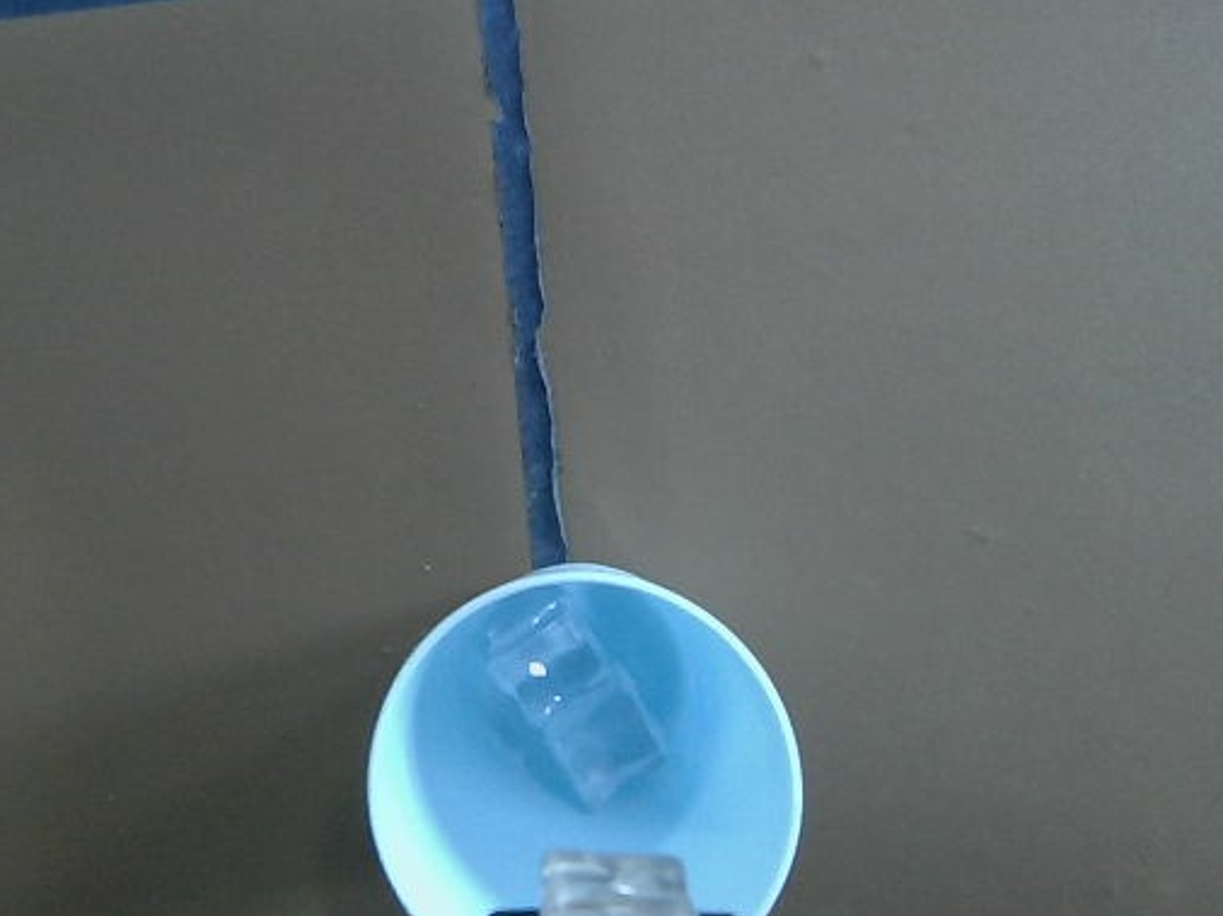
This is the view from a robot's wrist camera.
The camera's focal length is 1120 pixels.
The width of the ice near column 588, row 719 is 2.9 centimeters.
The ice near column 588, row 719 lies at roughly 27.5 centimeters from the camera.
